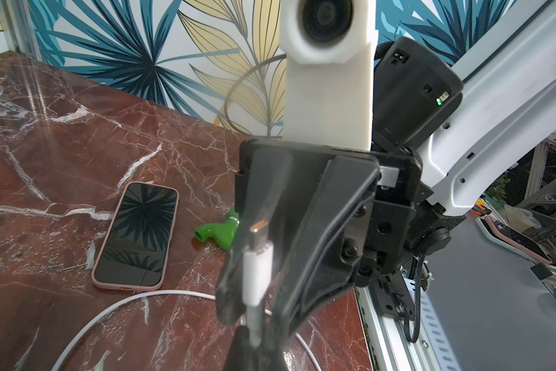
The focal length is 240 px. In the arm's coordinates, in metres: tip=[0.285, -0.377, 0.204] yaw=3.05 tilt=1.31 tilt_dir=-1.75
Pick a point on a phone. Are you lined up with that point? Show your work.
Phone: pixel (137, 240)
Spot straight below the gripper: (253, 333)
Offset right in the image ≈ -0.093 m
Offset up in the image ≈ 0.151 m
Image right, in the arm's axes = (cos(yaw), sin(yaw)) = (cos(3.05), sin(3.05)) = (-0.996, 0.091)
Image up, in the arm's axes = (-sin(yaw), cos(yaw)) = (-0.091, -0.996)
Move = offset right × image right + offset up × image up = -0.093 × (-0.996, 0.091) + 0.151 × (-0.091, -0.996) = (0.079, -0.159) m
New position = tip + move = (0.285, -0.377) + (0.079, -0.159) = (0.364, -0.536) m
Length of the move = √(0.079² + (-0.159)²) = 0.178 m
Lined up (within 0.02 m)? 0.178 ≥ 0.02, so no
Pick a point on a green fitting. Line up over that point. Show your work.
Green fitting: pixel (218, 232)
Spot straight below the gripper: (253, 333)
Offset right in the image ≈ 0.005 m, after correcting for the viewing angle (in raw pixels, the point is left of the landing spot)
Offset up in the image ≈ 0.180 m
Image right, in the arm's axes = (cos(yaw), sin(yaw)) = (cos(3.05), sin(3.05)) = (-0.996, 0.091)
Image up, in the arm's axes = (-sin(yaw), cos(yaw)) = (-0.091, -0.996)
Move = offset right × image right + offset up × image up = 0.005 × (-0.996, 0.091) + 0.180 × (-0.091, -0.996) = (-0.021, -0.179) m
New position = tip + move = (0.285, -0.377) + (-0.021, -0.179) = (0.264, -0.556) m
Length of the move = √((-0.021)² + (-0.179)²) = 0.180 m
Lined up before the move (within 0.02 m)? 0.180 ≥ 0.02, so no
